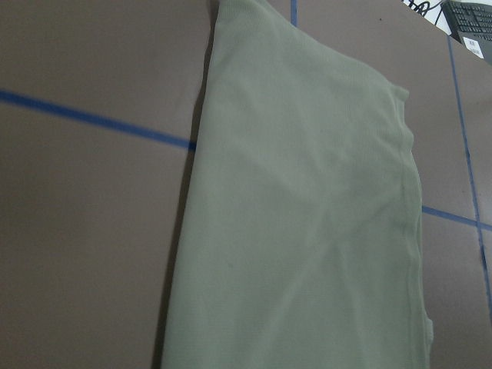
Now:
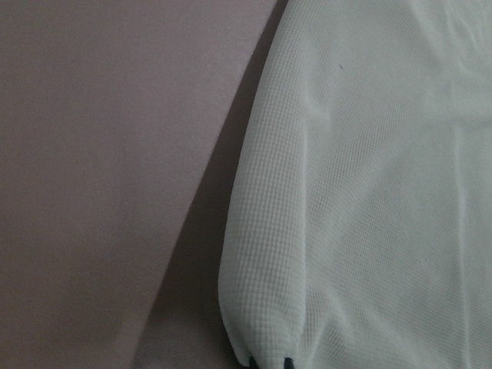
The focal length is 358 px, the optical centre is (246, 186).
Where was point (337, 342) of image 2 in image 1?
out of view
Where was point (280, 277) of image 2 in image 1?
out of view
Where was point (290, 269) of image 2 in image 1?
out of view
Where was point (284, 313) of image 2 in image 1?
out of view
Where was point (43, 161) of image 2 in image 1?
out of view
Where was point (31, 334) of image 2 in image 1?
out of view
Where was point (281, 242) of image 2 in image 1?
out of view
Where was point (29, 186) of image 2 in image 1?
out of view
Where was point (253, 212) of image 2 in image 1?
out of view
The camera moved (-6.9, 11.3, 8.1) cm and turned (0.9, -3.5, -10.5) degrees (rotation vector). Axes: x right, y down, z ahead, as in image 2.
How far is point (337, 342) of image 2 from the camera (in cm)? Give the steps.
Same point in image 1: out of view, so can't triangulate
Depth by eye: about 20.0 cm
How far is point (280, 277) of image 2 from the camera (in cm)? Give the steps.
Same point in image 1: out of view, so can't triangulate
Depth by eye: about 15.1 cm
